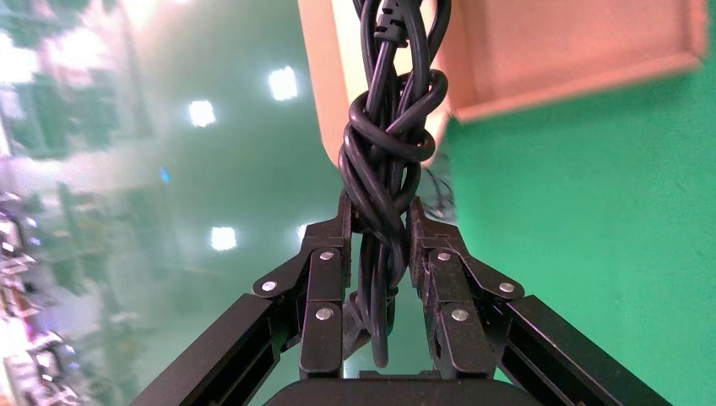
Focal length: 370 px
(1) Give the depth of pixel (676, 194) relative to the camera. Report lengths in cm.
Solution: 31.0 cm
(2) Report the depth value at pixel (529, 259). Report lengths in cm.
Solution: 39.3 cm
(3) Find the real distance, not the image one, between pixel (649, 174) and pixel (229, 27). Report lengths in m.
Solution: 0.604 m
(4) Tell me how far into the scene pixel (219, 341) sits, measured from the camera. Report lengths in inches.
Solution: 3.5 in
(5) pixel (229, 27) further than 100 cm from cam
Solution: no
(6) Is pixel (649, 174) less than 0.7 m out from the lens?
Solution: yes
